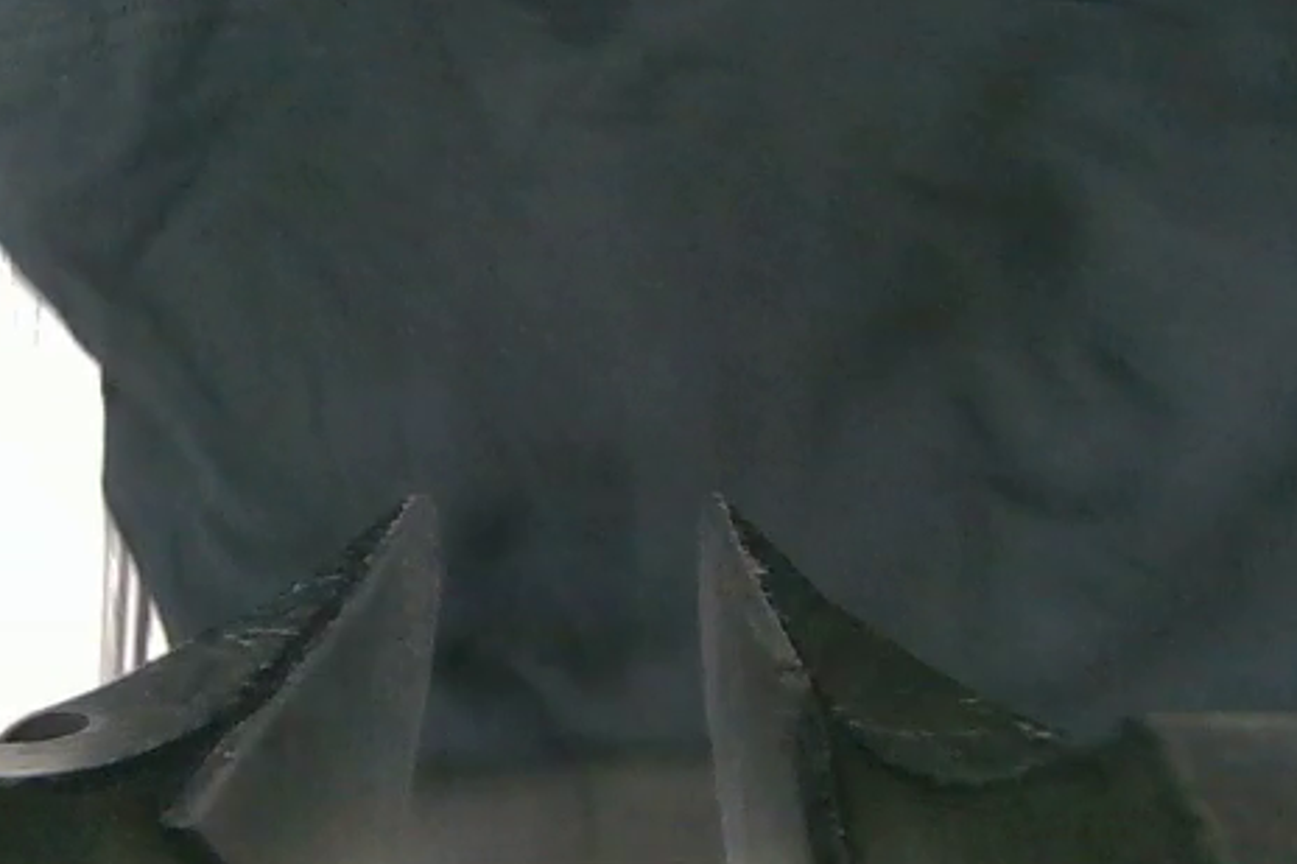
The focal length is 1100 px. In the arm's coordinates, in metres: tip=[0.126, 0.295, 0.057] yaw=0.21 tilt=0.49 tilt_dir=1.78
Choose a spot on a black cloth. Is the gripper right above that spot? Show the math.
Black cloth: pixel (560, 130)
Spot straight below the gripper: (576, 387)
Gap right in the image ≈ -0.003 m
Gap up in the image ≈ 0.046 m
Image right, in the arm's axes = (cos(yaw), sin(yaw)) = (cos(0.21), sin(0.21)) = (0.978, 0.208)
Image up, in the arm's axes = (-sin(yaw), cos(yaw)) = (-0.208, 0.978)
Move = gap right × image right + gap up × image up = -0.003 × (0.978, 0.208) + 0.046 × (-0.208, 0.978) = (-0.013, 0.044) m
New position = tip + move = (0.126, 0.295) + (-0.013, 0.044) = (0.113, 0.339) m
Distance to move = √((-0.013)² + 0.044²) = 0.046 m
Lined up (within 0.02 m)? 0.046 ≥ 0.02, so no
